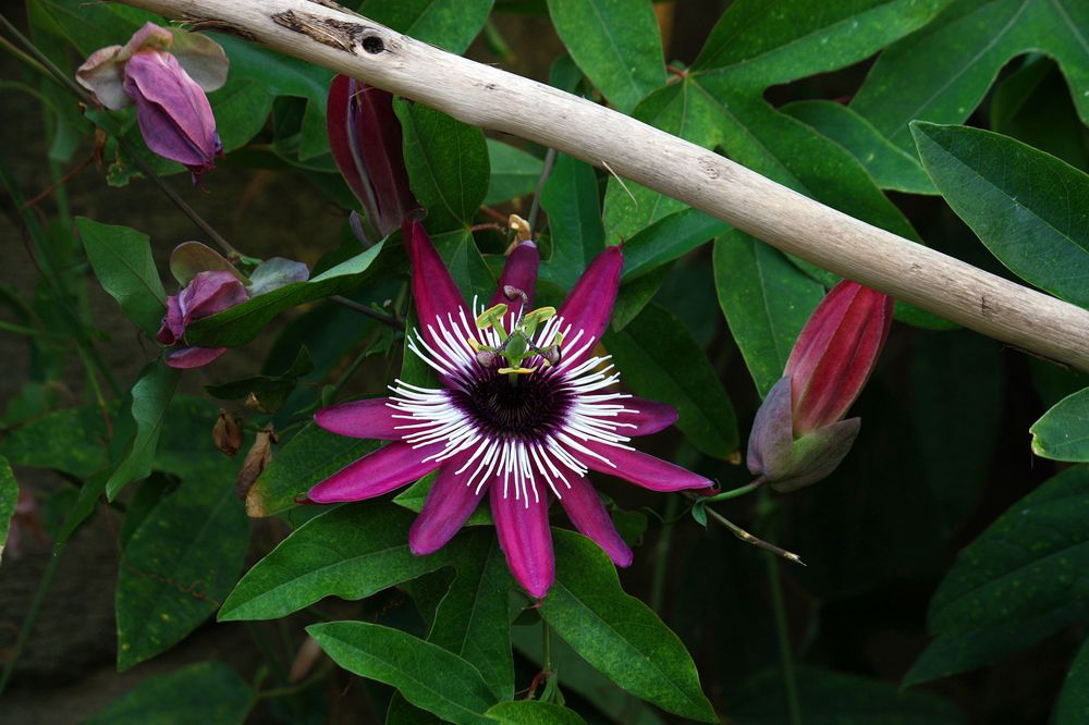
For the magenta petal at <376, 474>, the width is 1.0 cm.
Measured in 3D, the distance from the magenta petal at <376, 474> to the pink flower bud at <819, 390> is 11.2 cm.
Edge to edge, the pink flower bud at <819, 390> spans 2.2 cm.
The span of the pink flower bud at <819, 390> along its longest direction is 5.5 cm.
